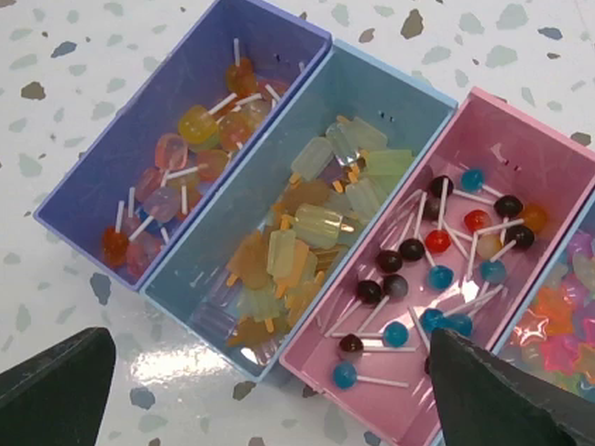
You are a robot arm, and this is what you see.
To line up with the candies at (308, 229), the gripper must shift right.
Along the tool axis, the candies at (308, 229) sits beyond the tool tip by 0.141 metres.
